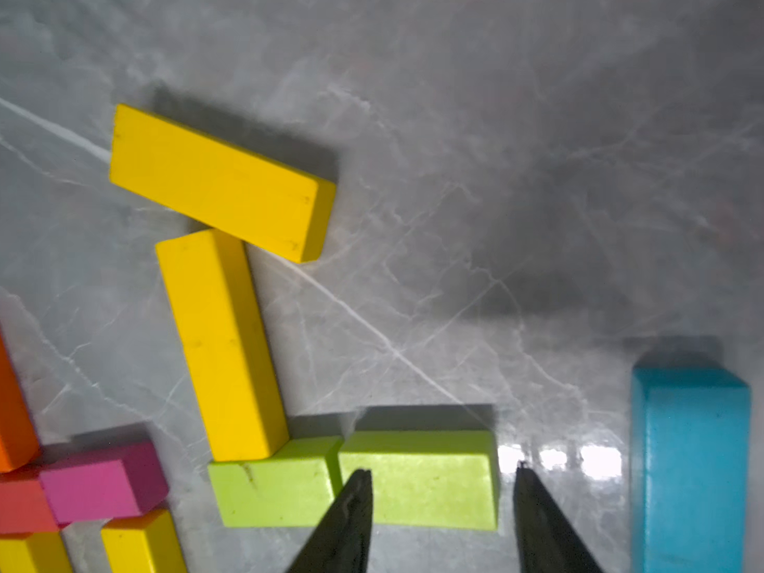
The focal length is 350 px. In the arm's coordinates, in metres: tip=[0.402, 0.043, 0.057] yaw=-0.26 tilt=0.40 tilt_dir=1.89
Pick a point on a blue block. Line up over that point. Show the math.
Blue block: pixel (689, 471)
Where the gripper would land: (456, 411)
Gap right in the image ~ 0.076 m
Gap up in the image ~ -0.003 m
Image right, in the arm's axes = (cos(yaw), sin(yaw)) = (cos(-0.26), sin(-0.26)) = (0.966, -0.257)
Image up, in the arm's axes = (-sin(yaw), cos(yaw)) = (0.257, 0.966)
Move = gap right * image right + gap up * image up = 0.076 * (0.966, -0.257) + (-0.003) * (0.257, 0.966) = (0.073, -0.022) m
New position = tip + move = (0.402, 0.043) + (0.073, -0.022) = (0.475, 0.021) m
Length of the move = sqrt(0.073**2 + (-0.022)**2) = 0.076 m
Lined up before moving (within 0.02 m)? 0.076 >= 0.02, so no
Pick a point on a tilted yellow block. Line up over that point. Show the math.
Tilted yellow block: pixel (220, 184)
Where the gripper would land: (456, 411)
Gap right in the image ~ -0.090 m
Gap up in the image ~ 0.082 m
Image right, in the arm's axes = (cos(yaw), sin(yaw)) = (cos(-0.26), sin(-0.26)) = (0.966, -0.257)
Image up, in the arm's axes = (-sin(yaw), cos(yaw)) = (0.257, 0.966)
Move = gap right * image right + gap up * image up = -0.090 * (0.966, -0.257) + 0.082 * (0.257, 0.966) = (-0.066, 0.102) m
New position = tip + move = (0.402, 0.043) + (-0.066, 0.102) = (0.336, 0.145) m
Length of the move = sqrt((-0.066)**2 + 0.102**2) = 0.121 m
Lined up before moving (within 0.02 m)? 0.121 >= 0.02, so no
